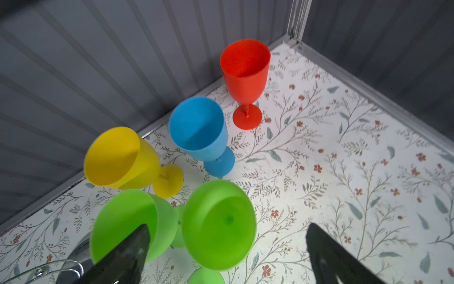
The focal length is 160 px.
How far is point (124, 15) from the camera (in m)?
0.276
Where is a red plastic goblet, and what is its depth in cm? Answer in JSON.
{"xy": [246, 56], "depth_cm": 29.7}
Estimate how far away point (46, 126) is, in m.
0.321
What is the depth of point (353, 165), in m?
0.330
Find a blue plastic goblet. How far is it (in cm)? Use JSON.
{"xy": [197, 128], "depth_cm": 28.8}
